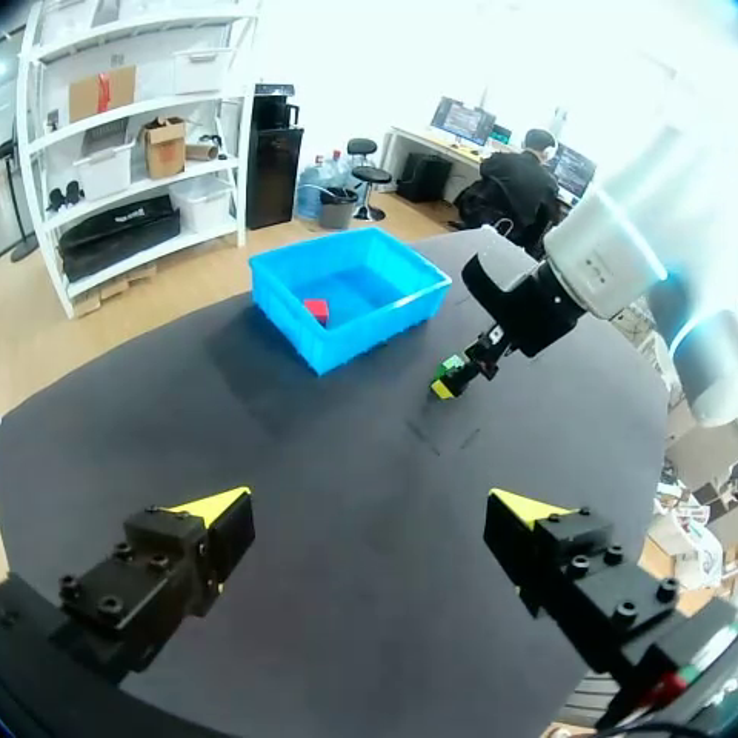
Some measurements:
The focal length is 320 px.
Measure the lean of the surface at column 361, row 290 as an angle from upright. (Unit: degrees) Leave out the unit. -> 88
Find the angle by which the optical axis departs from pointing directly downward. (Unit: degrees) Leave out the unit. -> 42
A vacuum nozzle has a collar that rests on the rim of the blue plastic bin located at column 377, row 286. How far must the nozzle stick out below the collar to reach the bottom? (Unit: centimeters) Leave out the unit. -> 6.8
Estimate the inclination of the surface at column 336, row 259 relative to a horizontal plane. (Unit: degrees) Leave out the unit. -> 86
